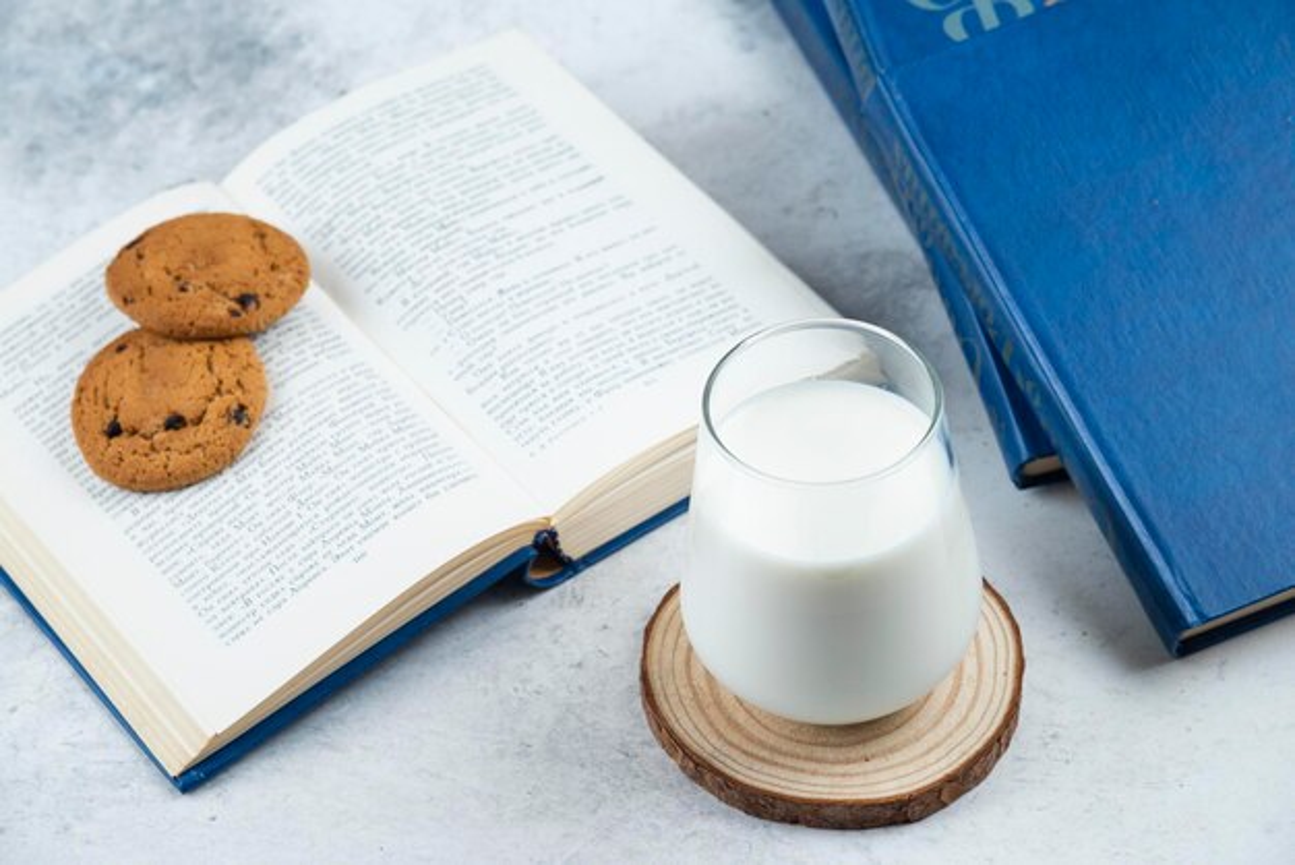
Report the depth value at the spot at (392, 532).
A. 23.1 cm B. 90.6 cm C. 45.7 cm D. 11.7 cm
=> B
Give the depth of the round wooden coaster relative to the camera.
A. 165.3 cm B. 324.2 cm C. 84.3 cm D. 635.7 cm
=> C
Compute the depth difference, the spot at (874, 226) minus the glass rim seen at (826, 327).
A. 23.1 cm B. 12.7 cm C. 7.0 cm D. 42.2 cm
=> A
Tell me the distance from the viewpoint to the glass of milk seen at (826, 526).
A. 51.5 cm B. 121.4 cm C. 79.1 cm
=> C
Estimate the real-world distance between the glass rim seen at (826, 327) and the glass of milk seen at (826, 526).
A. 39.2 cm B. 5.6 cm C. 10.8 cm D. 20.5 cm
=> B
Distance between the round wooden coaster seen at (834, 754) and the spot at (392, 532) please
A. 1.8 cm B. 15.4 cm C. 7.6 cm D. 3.7 cm
=> B
